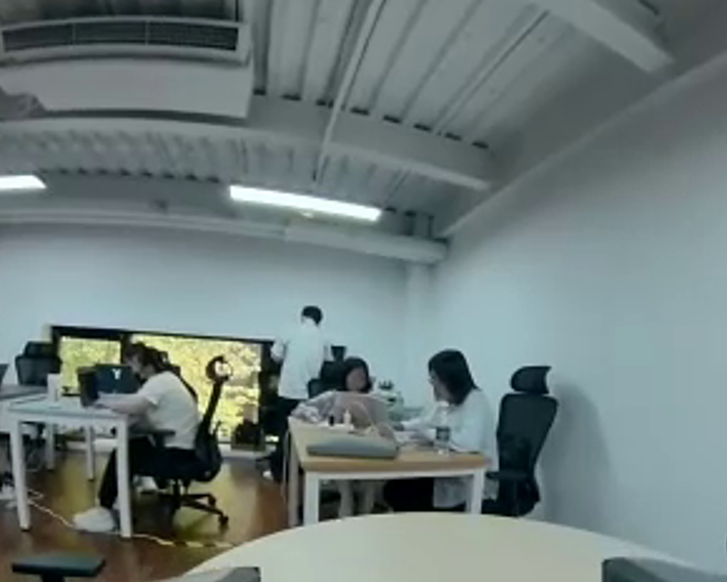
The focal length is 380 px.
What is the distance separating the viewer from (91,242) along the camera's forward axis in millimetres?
3962

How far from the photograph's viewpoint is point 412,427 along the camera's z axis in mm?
1954

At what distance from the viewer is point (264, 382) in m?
4.221

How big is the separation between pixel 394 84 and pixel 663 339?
85.69 inches

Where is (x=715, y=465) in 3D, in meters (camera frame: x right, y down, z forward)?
(1.348, 0.608, 0.975)

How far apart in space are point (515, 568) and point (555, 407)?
1427 mm

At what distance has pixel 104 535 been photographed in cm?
175.1

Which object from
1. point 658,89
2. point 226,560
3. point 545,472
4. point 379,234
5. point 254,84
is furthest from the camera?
point 379,234

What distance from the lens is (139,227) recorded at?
4.086 m

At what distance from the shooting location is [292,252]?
4.384 m

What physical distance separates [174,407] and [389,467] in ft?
4.880

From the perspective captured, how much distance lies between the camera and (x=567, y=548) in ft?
1.897

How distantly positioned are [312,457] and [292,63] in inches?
89.87

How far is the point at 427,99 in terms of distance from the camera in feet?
8.246

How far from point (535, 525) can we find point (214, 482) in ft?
9.868

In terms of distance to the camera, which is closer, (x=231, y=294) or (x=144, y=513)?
(x=144, y=513)

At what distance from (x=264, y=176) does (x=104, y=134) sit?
4.915 ft

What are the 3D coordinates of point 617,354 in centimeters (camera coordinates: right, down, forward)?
(125.2, 27.2, 160.5)

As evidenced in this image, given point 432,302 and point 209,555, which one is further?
point 432,302

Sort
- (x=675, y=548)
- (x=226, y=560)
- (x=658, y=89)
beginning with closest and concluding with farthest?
(x=226, y=560) → (x=675, y=548) → (x=658, y=89)

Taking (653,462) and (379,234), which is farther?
(379,234)

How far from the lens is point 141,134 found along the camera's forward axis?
3.131 m

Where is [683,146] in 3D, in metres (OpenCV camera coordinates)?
(1.430, -0.761, 1.411)
